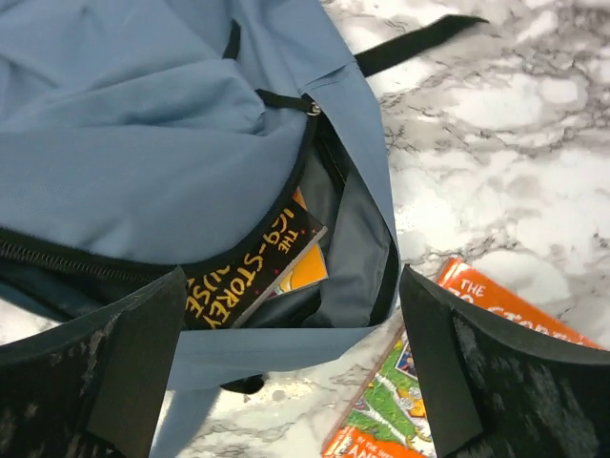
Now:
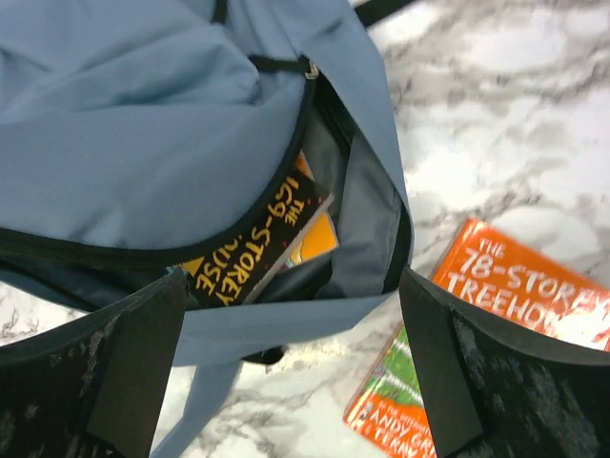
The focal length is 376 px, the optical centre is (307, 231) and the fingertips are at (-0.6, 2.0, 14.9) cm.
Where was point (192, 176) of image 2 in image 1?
[200, 197]
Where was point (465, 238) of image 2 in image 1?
[448, 277]
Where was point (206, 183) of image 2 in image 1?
[212, 205]
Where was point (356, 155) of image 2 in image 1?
[350, 190]
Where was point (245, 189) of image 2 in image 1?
[248, 213]
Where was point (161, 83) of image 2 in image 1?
[170, 108]
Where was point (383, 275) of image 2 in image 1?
[369, 308]
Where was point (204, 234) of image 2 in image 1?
[208, 253]
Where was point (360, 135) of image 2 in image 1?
[355, 172]
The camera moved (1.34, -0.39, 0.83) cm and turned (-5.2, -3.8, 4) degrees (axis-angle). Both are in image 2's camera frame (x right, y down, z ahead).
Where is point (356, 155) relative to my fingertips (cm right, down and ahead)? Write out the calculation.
Match in image 1: (350, 190)
Lens distortion: small
Corrected for the turn = (350, 190) rotated by (5.2, 3.8, -4) degrees = (372, 151)
Parallax in x = 372 - 356 = 16 px
Pixels from centre = 372 - 307 = 65 px
Depth = (focal length · move right - pixels from centre · move ahead) / parallax = (376 · 1.34 - 65 · 0.83) / 16 = (503.84 - 53.95) / 16 = 449.89 / 16 = 28.1 cm
Right of the camera = (x - centre x) · depth / focal length = (356 - 307) · 28.1 / 376 = 3.7 cm
Down from the camera = (y - centre y) · depth / focal length = (155 - 231) · 28.1 / 376 = -5.7 cm
Offset = (right, down, depth) - fingertips = (3.7, -5.7, 28.1) - (-0.6, 2.0, 14.9) = (4.3, -7.7, 13.2) cm
Is that point where the fingertips would close? no
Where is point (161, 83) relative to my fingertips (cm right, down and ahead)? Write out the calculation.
Match in image 1: (170, 108)
Lens distortion: small
Corrected for the turn = (170, 108) rotated by (5.2, 3.8, -4) degrees = (184, 82)
Parallax in x = 184 - 161 = 23 px
Pixels from centre = 184 - 307 = -123 px
Depth = (focal length · move right - pixels from centre · move ahead) / parallax = (376 · 1.34 - (-123) · 0.83) / 23 = (503.84 - (-102.09)) / 23 = 605.93 / 23 = 26.3 cm
Right of the camera = (x - centre x) · depth / focal length = (161 - 307) · 26.3 / 376 = -10.2 cm
Down from the camera = (y - centre y) · depth / focal length = (83 - 231) · 26.3 / 376 = -10.4 cm
Offset = (right, down, depth) - fingertips = (-10.2, -10.4, 26.3) - (-0.6, 2.0, 14.9) = (-9.6, -12.4, 11.4) cm
Is that point where the fingertips would close? no
